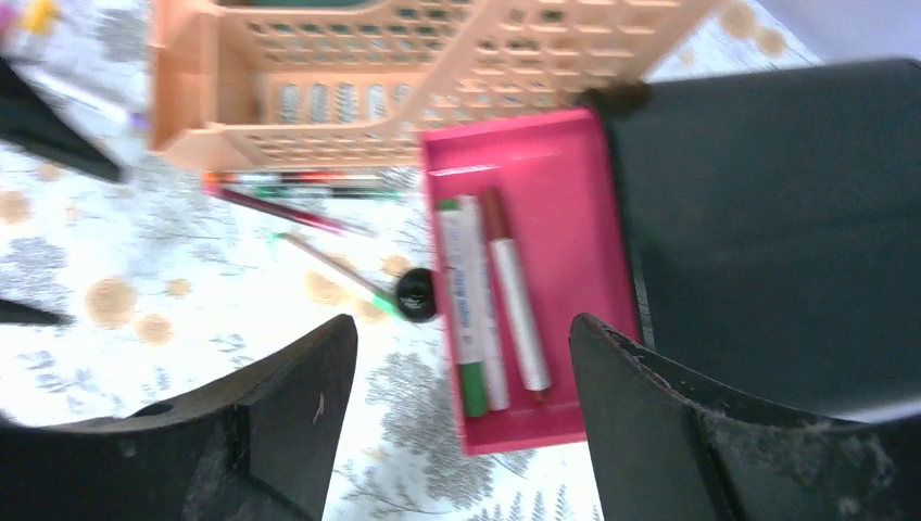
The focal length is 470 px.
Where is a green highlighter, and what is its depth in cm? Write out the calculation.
Position in the image: (455, 236)
Edge pixels: (452, 200), (480, 415)
Size in pixels = √((480 - 452)² + (415 - 200)²) = 217 px
True size ≈ 12.1 cm
Distance = focal length · true size / size in pixels = 470 · 12.1 / 217 = 26.2 cm
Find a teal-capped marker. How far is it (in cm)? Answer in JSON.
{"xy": [327, 266], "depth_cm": 38.1}
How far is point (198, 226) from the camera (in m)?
0.380
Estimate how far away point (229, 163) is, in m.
0.364
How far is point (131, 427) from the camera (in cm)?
6.1
